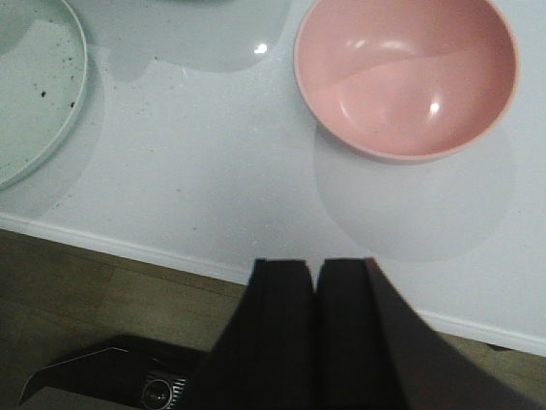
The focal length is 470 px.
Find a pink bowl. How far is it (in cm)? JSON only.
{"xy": [407, 57], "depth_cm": 33.5}
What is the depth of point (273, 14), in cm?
37.1
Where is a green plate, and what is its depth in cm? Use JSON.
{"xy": [43, 59], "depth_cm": 35.5}
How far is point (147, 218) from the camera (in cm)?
32.0
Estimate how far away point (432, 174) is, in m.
0.324
